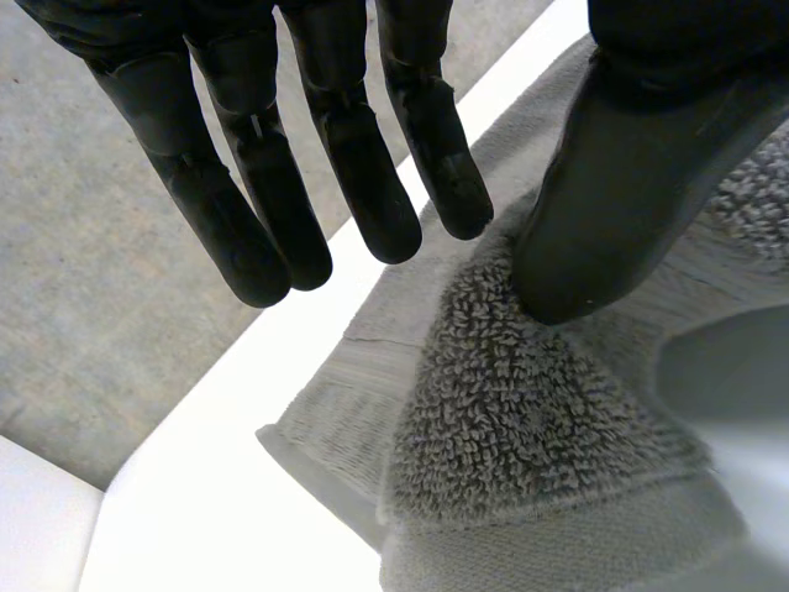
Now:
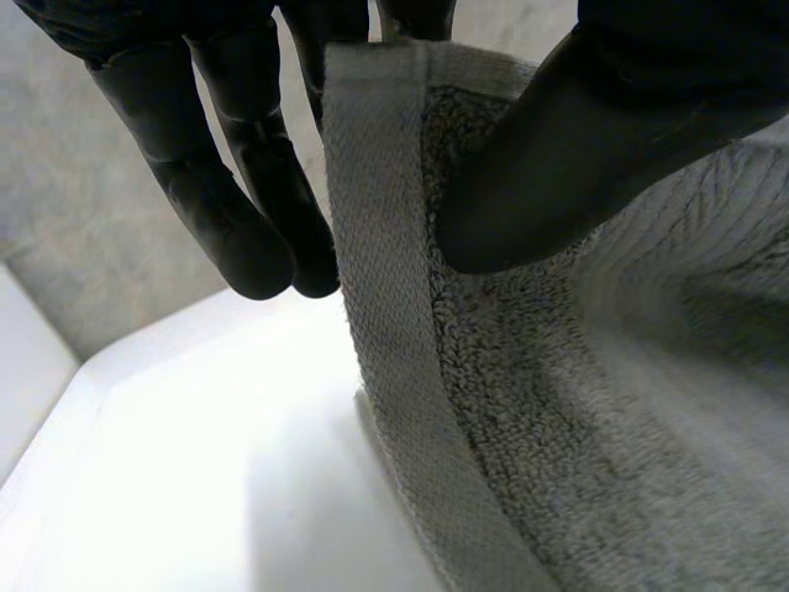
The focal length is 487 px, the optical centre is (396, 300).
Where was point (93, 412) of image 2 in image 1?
[125, 532]
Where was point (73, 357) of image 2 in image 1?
[94, 491]
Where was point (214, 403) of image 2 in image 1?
[218, 485]
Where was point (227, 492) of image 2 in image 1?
[244, 559]
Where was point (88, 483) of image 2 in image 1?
out of view
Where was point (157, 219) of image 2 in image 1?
[120, 338]
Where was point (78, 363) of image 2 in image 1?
[100, 495]
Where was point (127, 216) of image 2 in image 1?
[93, 347]
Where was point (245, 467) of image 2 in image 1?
[253, 532]
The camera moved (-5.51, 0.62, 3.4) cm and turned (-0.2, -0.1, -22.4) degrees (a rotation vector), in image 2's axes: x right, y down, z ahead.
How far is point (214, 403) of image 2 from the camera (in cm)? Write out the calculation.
Match in image 1: (218, 485)
Lens distortion: small
Corrected for the turn = (218, 485) rotated by (0.2, 0.1, 22.4) degrees = (163, 402)
Disparity in x = 163 - 214 = -51 px
Pixels from centre = 163 - 396 = -233 px
Depth = (focal length * move right - pixels from centre * move ahead) / disparity = (487 * (-5.51) - (-233) * 3.4) / (-51) = (-2683.37 - (-792.2)) / (-51) = -1891.17 / (-51) = 37.1 cm
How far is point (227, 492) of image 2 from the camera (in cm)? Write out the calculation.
Match in image 1: (244, 559)
Lens distortion: small
Corrected for the turn = (244, 559) rotated by (0.2, 0.1, 22.4) degrees = (158, 480)
Disparity in x = 158 - 227 = -69 px
Pixels from centre = 158 - 396 = -238 px
Depth = (focal length * move right - pixels from centre * move ahead) / disparity = (487 * (-5.51) - (-238) * 3.4) / (-69) = (-2683.37 - (-809.2)) / (-69) = -1874.17 / (-69) = 27.2 cm
